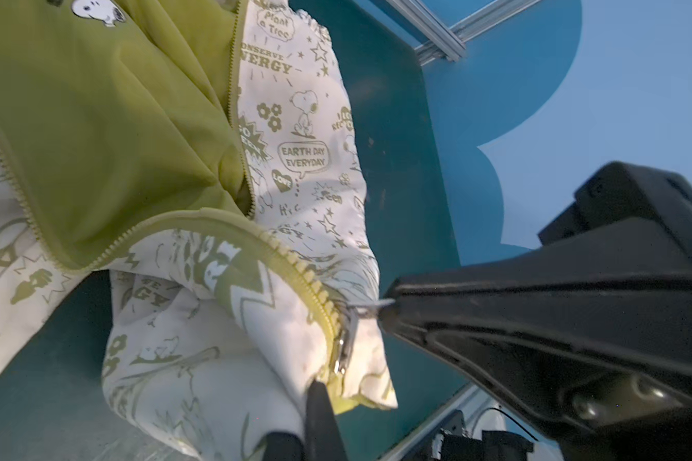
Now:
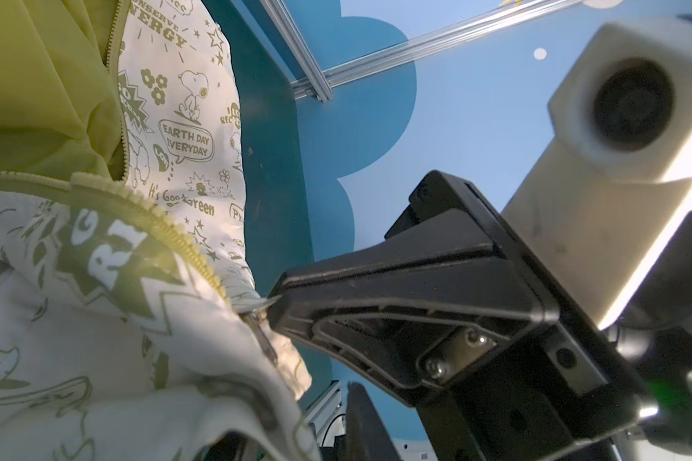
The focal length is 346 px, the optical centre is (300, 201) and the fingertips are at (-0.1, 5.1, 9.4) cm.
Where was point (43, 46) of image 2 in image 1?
[177, 130]
